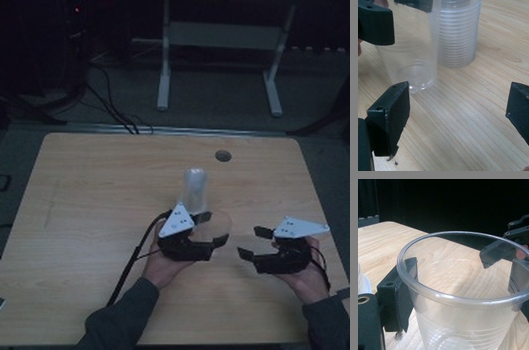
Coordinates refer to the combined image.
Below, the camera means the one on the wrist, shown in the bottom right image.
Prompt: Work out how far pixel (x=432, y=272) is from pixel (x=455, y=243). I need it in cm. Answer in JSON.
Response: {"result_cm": 2.8}

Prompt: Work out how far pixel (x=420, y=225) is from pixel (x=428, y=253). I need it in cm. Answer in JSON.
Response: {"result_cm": 122.1}

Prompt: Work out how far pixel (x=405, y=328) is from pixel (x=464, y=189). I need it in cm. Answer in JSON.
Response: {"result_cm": 96.8}

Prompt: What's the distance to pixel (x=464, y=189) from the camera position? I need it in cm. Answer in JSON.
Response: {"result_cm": 91.2}

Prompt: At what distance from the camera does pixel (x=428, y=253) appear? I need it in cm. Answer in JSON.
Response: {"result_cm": 10.6}

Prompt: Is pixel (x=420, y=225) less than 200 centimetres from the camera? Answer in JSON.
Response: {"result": true}

